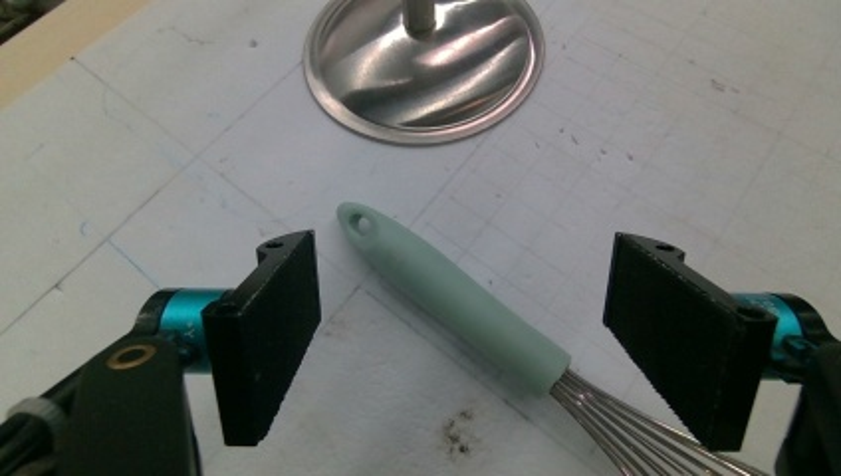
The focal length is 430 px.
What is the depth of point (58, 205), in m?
0.238
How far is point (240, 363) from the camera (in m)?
0.071
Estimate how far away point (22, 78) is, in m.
0.277
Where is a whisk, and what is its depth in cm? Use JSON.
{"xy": [647, 447], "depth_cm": 17.7}
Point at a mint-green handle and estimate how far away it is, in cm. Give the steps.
Position in the image: (413, 264)
Edges: (339, 207), (557, 380)
Size in pixels = sqrt((557 - 339)**2 + (380 - 207)**2) = 278 px
True size ~ 12.6 cm
Distance = focal length * true size / size in pixels = 430 * 12.6 / 278 = 19.5 cm
